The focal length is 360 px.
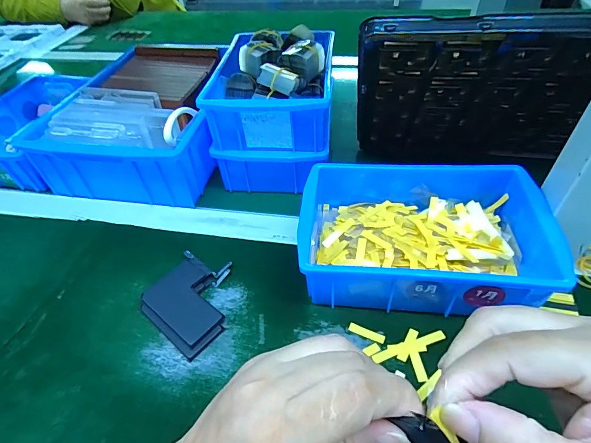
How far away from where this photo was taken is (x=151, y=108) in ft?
1.484

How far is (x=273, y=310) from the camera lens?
0.327 meters

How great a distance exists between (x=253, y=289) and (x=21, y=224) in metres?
0.300

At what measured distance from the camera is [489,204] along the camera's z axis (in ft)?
1.202

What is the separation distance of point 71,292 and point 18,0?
1.064 metres

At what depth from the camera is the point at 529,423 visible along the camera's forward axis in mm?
130

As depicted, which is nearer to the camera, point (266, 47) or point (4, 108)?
point (266, 47)

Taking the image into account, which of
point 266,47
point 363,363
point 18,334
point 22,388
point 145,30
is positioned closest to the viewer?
point 363,363

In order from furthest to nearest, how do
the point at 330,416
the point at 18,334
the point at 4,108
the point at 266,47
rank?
1. the point at 4,108
2. the point at 266,47
3. the point at 18,334
4. the point at 330,416

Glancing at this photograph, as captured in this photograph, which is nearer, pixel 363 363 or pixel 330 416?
pixel 330 416

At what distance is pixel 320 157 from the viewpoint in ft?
1.287

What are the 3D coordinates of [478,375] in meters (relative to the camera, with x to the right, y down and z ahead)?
(0.070, 0.059, 0.141)

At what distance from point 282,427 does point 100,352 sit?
237 mm

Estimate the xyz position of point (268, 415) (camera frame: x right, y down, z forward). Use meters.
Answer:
(-0.010, 0.073, 0.137)

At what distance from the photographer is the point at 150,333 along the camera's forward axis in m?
0.314

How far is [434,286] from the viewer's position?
284mm

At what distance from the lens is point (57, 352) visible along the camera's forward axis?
30.7 cm

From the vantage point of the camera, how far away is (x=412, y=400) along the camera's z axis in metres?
0.146

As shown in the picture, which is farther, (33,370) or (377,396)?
(33,370)

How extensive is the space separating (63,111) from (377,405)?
1.589ft

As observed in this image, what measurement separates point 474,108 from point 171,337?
36.1cm

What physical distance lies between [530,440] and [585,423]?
2.2 cm

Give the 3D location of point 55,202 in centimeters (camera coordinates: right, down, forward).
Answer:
(-29.8, -2.3, 44.5)
